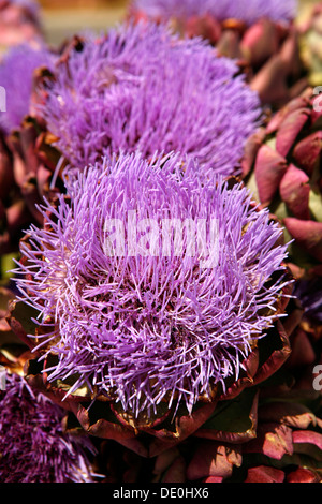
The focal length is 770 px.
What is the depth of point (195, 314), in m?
0.305
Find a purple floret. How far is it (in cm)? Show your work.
Location: (150, 284)
Opposite edges: (19, 286), (281, 280)
Size in pixels = √((281 - 19)² + (286 - 280)²) = 262 px
True size ≈ 10.5 cm
Distance = focal length × true size / size in pixels = 770 × 10.5 / 262 = 30.9 cm
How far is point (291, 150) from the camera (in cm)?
36.4
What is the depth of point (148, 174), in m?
0.319
